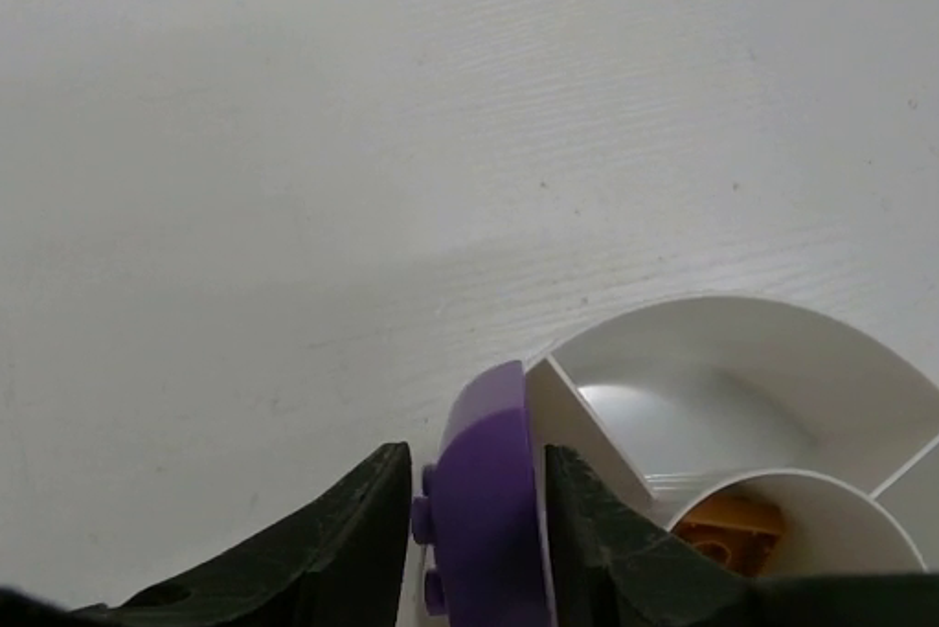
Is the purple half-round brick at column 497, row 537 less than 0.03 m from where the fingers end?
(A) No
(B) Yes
B

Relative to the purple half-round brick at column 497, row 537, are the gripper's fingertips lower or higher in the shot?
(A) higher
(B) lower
A

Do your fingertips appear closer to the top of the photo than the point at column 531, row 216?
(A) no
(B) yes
A

